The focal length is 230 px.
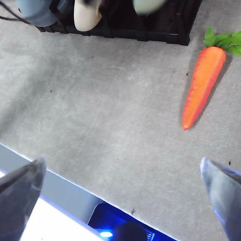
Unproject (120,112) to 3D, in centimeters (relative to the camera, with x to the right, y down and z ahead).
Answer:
(0.0, -1.5, 42.6)

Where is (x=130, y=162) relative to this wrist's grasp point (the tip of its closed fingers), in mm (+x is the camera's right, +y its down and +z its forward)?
(15, 47, 252)

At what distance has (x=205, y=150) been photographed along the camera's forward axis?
1.128 feet

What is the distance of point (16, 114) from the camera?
534mm

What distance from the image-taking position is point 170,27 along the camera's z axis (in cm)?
42.4

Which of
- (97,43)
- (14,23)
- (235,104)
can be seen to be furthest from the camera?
(14,23)

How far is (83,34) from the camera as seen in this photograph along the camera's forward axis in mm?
536

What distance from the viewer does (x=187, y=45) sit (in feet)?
1.366

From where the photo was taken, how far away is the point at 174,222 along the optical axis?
0.328m

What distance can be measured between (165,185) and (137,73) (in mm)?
214

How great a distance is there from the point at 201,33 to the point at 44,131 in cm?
36.6

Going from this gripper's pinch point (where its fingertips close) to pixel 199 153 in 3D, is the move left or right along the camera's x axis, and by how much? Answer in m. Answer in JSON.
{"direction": "right", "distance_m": 0.119}

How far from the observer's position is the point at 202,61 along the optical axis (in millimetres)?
355

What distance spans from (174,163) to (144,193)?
67mm

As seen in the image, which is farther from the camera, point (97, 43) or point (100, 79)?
point (97, 43)

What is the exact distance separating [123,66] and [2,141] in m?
0.321

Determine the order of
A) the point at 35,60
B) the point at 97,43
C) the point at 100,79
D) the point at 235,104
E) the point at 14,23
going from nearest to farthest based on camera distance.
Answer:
the point at 235,104
the point at 100,79
the point at 97,43
the point at 35,60
the point at 14,23

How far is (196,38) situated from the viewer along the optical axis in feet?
1.364

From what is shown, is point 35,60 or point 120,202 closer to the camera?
point 120,202

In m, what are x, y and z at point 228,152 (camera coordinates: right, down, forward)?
(0.158, 0.048, 0.330)

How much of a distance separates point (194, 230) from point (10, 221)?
28.6 cm

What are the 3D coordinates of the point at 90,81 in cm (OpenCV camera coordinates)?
(-6.4, -8.4, 48.1)

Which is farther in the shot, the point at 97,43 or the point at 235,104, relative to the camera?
the point at 97,43

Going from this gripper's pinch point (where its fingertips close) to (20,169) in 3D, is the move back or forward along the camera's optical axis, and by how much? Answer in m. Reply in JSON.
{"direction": "back", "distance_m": 0.022}

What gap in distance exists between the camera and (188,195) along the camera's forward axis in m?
0.332

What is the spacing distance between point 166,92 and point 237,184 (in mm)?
315

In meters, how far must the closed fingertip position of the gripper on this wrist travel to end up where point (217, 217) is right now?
0.243
